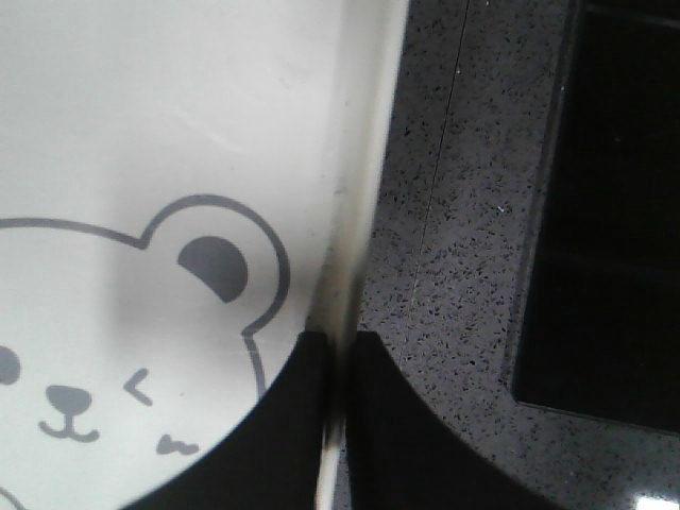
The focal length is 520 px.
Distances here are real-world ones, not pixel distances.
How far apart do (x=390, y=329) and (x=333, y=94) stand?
7.12 inches

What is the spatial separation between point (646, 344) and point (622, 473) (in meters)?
0.067

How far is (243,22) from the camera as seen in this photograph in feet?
0.400

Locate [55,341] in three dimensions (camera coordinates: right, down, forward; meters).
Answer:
(-0.070, 0.025, 0.131)

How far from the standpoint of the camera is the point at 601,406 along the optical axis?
27.4cm

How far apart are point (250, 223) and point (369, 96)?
0.042 m

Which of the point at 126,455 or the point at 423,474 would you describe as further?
the point at 126,455

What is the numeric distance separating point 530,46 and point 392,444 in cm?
27.3

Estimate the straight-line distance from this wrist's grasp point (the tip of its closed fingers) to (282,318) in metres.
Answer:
0.022

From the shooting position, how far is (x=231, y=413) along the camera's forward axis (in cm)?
13.4

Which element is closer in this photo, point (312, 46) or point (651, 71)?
point (312, 46)

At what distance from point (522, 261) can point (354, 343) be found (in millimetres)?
198

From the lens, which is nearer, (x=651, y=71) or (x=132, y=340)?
(x=132, y=340)

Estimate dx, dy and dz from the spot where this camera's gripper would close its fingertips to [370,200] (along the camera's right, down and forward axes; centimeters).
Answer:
(0.7, -3.9, 0.7)

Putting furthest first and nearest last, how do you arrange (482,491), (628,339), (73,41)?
(628,339) → (73,41) → (482,491)

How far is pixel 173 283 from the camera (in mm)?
129

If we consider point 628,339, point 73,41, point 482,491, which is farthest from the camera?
point 628,339

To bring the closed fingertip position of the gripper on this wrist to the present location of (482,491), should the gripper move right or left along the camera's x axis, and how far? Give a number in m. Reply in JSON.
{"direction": "right", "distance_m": 0.017}

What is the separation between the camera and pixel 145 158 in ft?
0.410

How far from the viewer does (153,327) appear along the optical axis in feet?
0.428

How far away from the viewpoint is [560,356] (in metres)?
0.276

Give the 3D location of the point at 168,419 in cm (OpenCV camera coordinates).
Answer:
(-4.2, 4.5, 13.2)

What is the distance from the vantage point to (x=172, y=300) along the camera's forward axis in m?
0.130

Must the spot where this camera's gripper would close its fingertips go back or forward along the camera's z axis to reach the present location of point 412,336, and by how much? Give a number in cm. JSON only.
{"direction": "forward", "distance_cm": 16.3}

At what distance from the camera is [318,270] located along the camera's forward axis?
0.424 feet

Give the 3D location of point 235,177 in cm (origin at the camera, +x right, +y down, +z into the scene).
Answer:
(-2.5, -1.4, 12.7)

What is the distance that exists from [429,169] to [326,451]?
20.1cm
